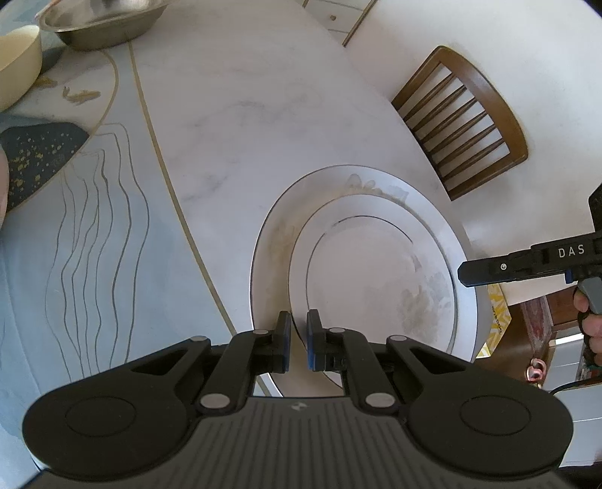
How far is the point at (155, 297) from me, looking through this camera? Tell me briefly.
That's 166 mm.
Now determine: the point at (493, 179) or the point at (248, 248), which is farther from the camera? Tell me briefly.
Farther: the point at (493, 179)
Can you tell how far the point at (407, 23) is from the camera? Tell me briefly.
That's 759 mm.
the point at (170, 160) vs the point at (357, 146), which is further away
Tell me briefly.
the point at (357, 146)
